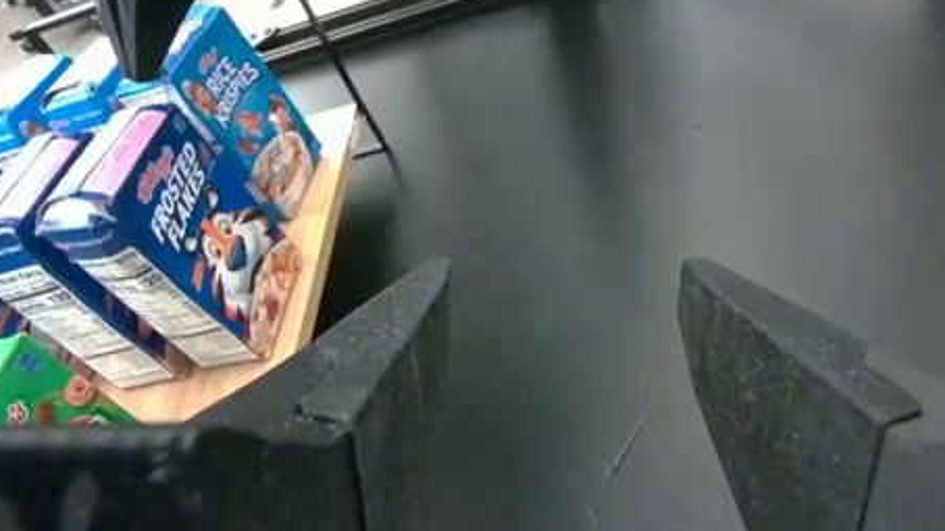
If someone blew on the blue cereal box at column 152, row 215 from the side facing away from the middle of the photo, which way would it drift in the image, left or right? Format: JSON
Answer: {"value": "right"}
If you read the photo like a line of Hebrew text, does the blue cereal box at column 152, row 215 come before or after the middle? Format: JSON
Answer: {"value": "after"}
